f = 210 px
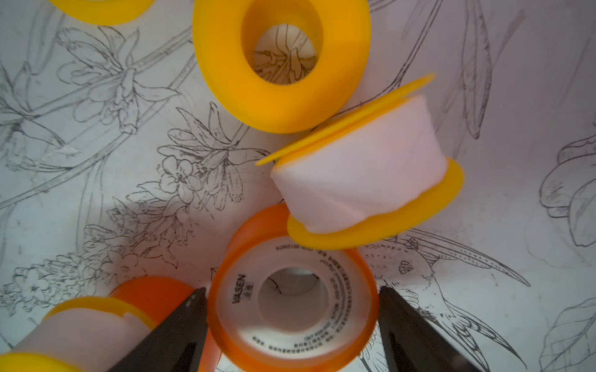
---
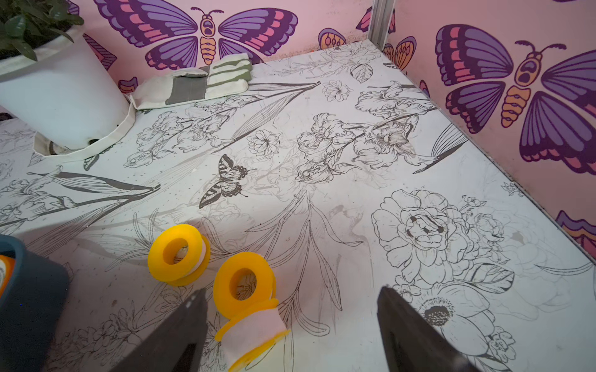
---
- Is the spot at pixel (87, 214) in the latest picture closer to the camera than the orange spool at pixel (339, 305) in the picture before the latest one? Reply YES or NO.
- NO
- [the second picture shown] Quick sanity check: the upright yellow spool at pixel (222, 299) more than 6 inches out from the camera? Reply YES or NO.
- YES
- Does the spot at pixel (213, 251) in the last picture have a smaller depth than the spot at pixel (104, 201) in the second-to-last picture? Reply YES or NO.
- NO
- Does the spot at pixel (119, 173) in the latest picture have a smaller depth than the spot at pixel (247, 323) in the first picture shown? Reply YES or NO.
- NO
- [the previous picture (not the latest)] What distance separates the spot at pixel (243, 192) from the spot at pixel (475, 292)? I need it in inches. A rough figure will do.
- 5 inches
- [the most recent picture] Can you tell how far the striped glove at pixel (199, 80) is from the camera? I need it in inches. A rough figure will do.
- 18 inches
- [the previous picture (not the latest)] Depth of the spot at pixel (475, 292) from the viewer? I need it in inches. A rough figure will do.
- 5 inches
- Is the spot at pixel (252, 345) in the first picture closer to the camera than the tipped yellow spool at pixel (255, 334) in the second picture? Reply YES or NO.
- YES
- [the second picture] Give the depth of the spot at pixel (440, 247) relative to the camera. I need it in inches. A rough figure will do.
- 9 inches
